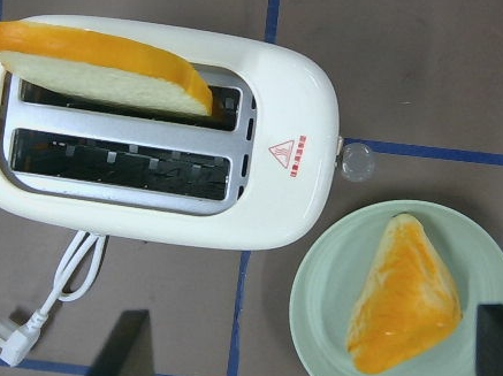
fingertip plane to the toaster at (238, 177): 6.3 in
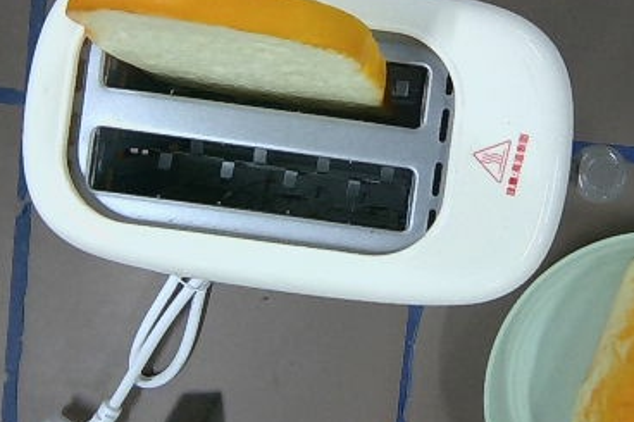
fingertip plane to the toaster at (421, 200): 6.4 in
